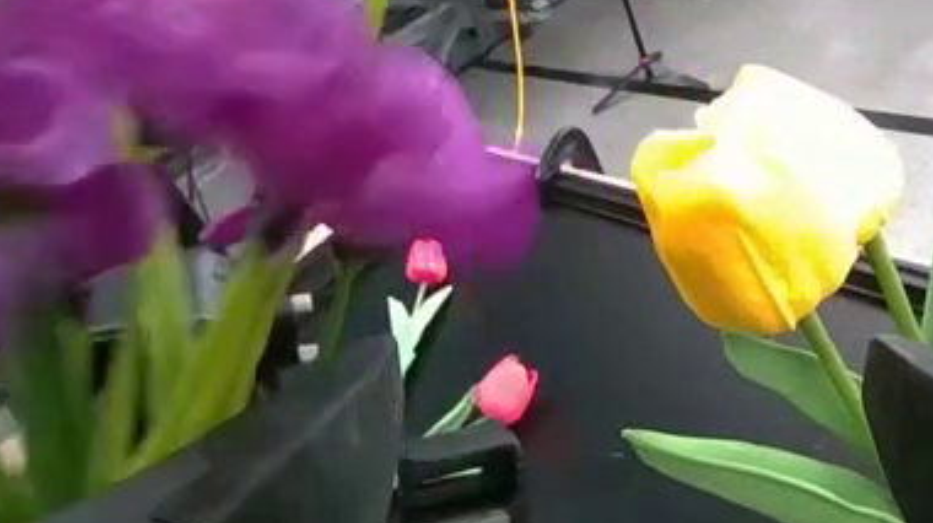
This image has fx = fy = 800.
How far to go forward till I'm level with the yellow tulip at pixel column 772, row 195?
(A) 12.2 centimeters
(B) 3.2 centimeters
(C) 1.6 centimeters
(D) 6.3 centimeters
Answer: B
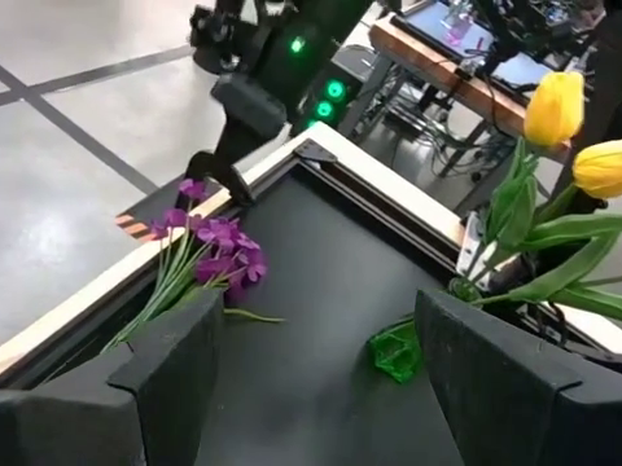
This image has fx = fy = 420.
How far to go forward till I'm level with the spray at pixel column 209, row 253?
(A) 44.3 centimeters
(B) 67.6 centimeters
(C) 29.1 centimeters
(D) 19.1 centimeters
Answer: C
